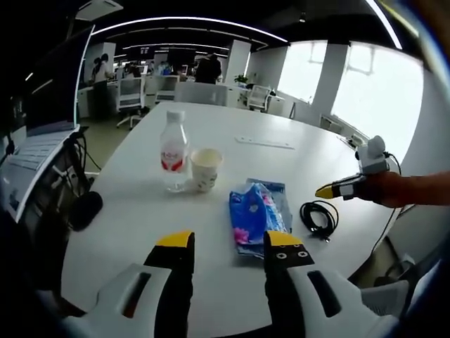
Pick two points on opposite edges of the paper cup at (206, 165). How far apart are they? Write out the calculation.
Physical size ≈ 9.3 cm
Edges: (206, 148), (206, 191)
Apparent size = 191 - 148 = 43 px
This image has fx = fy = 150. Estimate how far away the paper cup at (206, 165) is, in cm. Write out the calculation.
Depth = focal length * physical size / apparent size = 150 * 9.3 / 43 = 32.4 cm
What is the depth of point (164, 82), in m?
2.126
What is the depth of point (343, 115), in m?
2.079
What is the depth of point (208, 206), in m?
0.296
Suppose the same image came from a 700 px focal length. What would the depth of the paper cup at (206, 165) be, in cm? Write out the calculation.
Depth = focal length * physical size / apparent size = 700 * 9.3 / 43 = 151.4 cm
